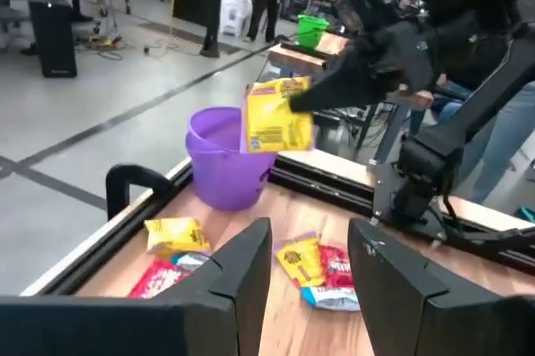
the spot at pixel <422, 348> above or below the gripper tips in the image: below
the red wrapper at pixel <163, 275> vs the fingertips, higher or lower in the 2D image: lower
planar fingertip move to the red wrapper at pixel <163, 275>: 149 mm left / 175 mm down
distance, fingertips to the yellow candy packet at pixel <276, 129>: 223 mm
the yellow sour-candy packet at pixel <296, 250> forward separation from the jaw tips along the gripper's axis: 295 mm
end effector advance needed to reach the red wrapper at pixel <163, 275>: 213 mm
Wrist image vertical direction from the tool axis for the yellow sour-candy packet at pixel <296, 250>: down
